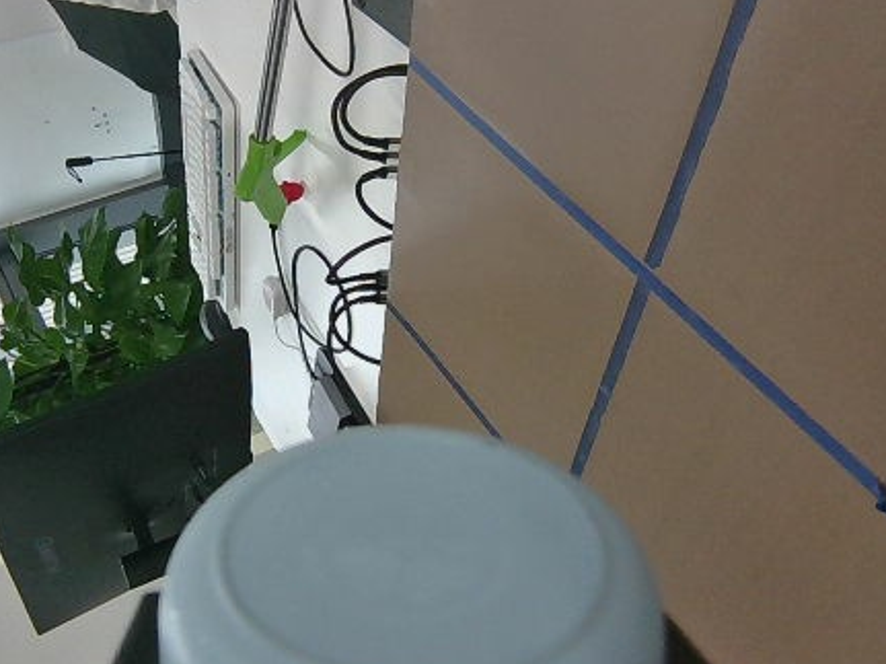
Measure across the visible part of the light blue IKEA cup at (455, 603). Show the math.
True size ≈ 5.9 cm
Edge pixels: (161, 603), (658, 603)
Size in pixels = 658 − 161 = 497 px
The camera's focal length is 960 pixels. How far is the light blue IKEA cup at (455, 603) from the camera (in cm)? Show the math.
Distance from the camera = focal length × true size / size in pixels = 960 × 5.9 / 497 = 11.4 cm
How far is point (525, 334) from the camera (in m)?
0.643
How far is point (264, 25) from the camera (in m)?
1.048
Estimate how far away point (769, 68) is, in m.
0.399
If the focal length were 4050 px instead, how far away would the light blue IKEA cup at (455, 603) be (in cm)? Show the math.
Distance from the camera = focal length × true size / size in pixels = 4050 × 5.9 / 497 = 48.1 cm
